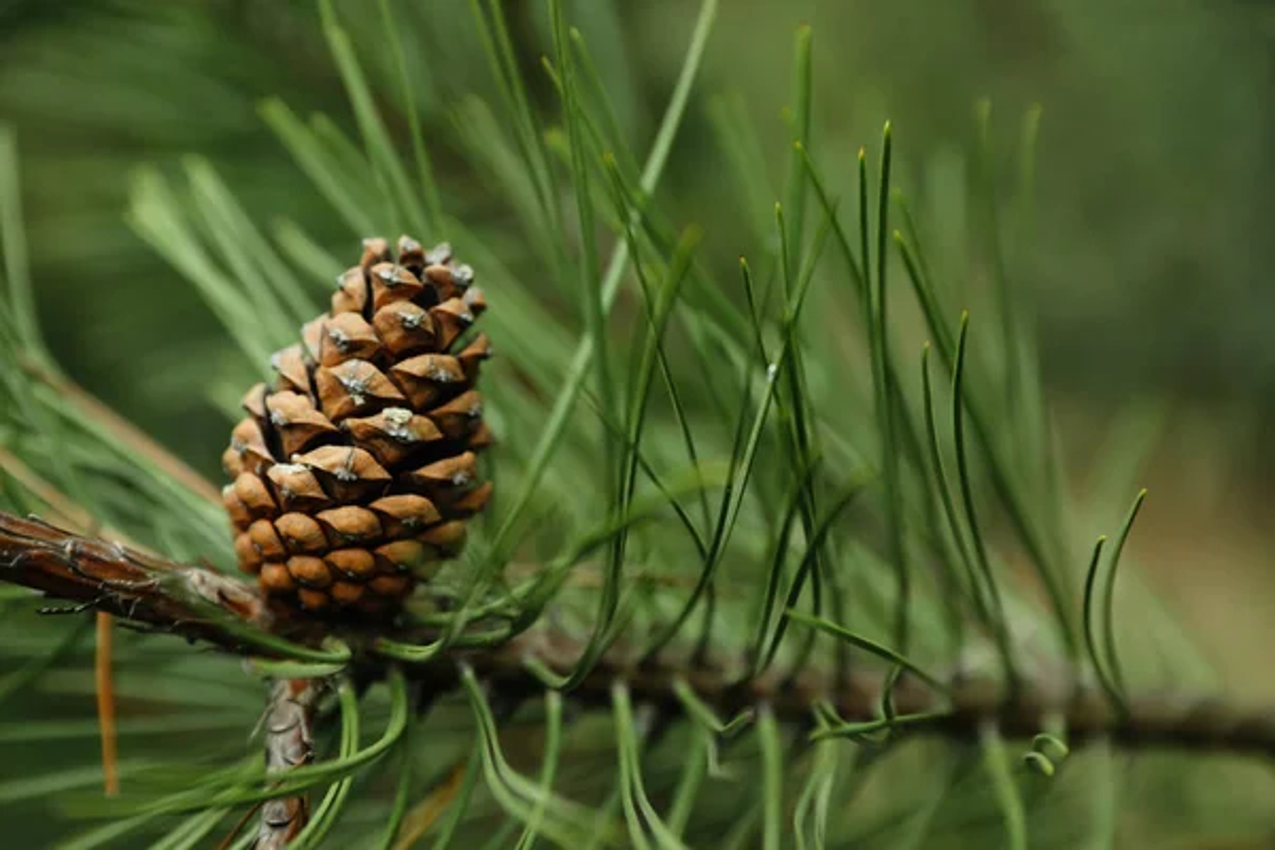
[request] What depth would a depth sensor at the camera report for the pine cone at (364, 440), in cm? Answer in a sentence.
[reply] From the lens, the pine cone at (364, 440) is about 27.8 centimeters away.
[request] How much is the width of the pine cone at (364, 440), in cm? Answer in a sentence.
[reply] The width across the pine cone at (364, 440) works out to 3.5 centimeters.
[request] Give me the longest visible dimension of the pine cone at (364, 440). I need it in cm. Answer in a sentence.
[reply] The maximum extent of the pine cone at (364, 440) is roughly 5.3 centimeters.
